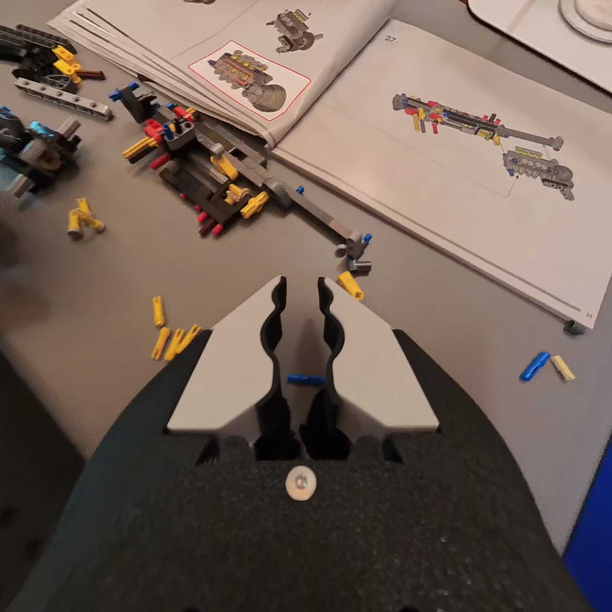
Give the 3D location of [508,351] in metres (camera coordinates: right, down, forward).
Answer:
(0.137, 0.031, 0.173)

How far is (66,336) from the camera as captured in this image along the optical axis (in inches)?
6.75

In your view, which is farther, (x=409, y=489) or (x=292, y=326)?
(x=292, y=326)

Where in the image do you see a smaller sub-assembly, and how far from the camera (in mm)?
(36, 149), 181 mm

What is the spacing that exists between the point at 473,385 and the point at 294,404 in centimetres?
11.7

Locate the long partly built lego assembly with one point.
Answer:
[212, 172]

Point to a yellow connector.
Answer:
(350, 285)

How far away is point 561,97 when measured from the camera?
225mm

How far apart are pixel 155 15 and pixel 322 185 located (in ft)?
0.79

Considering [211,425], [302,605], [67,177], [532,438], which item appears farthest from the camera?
[67,177]

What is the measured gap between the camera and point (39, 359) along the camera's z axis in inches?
6.58

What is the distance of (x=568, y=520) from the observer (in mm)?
149

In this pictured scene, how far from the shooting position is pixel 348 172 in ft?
0.67

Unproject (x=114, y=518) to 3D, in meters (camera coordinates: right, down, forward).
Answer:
(-0.036, 0.040, 0.048)

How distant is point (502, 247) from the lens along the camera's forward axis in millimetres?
190

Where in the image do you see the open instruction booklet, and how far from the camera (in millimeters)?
(430, 185), 202 millimeters

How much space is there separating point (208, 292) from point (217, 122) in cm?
15.3

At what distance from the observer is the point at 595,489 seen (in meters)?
0.15

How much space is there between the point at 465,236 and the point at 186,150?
0.730 ft

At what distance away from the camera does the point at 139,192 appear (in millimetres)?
201

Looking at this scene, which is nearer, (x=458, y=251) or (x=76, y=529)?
(x=76, y=529)
